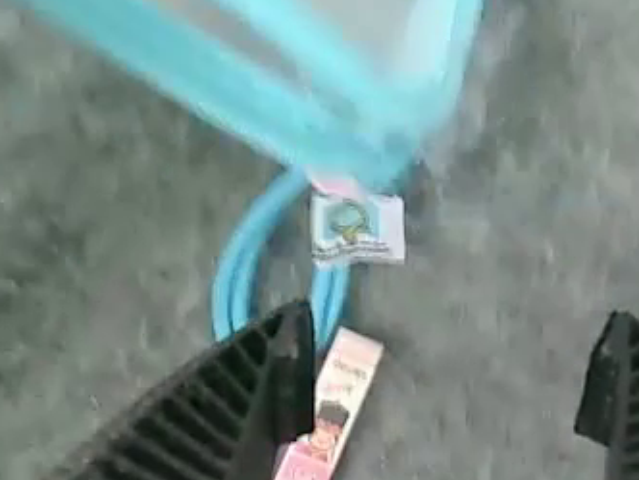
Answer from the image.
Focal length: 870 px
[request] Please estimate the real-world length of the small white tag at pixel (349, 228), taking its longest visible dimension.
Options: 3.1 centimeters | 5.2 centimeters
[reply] 3.1 centimeters
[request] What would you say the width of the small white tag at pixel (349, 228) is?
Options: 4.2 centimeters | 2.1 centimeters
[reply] 2.1 centimeters
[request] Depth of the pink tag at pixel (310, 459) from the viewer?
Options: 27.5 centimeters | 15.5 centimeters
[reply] 27.5 centimeters
